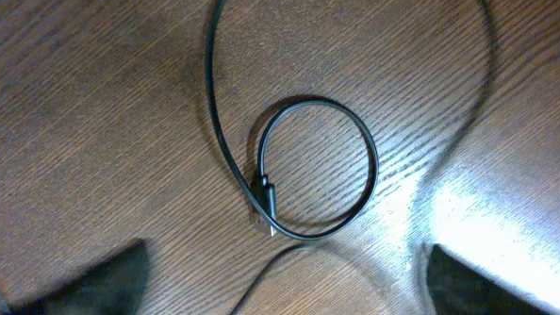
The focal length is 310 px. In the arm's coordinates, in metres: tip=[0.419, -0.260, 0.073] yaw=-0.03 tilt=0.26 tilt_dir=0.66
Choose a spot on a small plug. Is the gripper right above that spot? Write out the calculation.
Small plug: pixel (262, 189)
Going straight down, the gripper lands at: (262, 172)
Error right in the picture ≈ 0.000 m
Error up in the picture ≈ -0.009 m
Picture right, in the arm's axes = (cos(yaw), sin(yaw)) = (cos(-0.03), sin(-0.03)) = (1.000, -0.030)
Picture up, in the arm's axes = (-sin(yaw), cos(yaw)) = (0.030, 1.000)
Move = error right * picture right + error up * picture up = 0.000 * (1.000, -0.030) + (-0.009) * (0.030, 1.000) = (0.000, -0.009) m
New position = tip + move = (0.419, -0.260) + (0.000, -0.009) = (0.419, -0.269) m
Length of the move = sqrt(0.000^2 + (-0.009)^2) = 0.009 m
Lined up (within 0.02 m)? 0.009 < 0.02, so yes
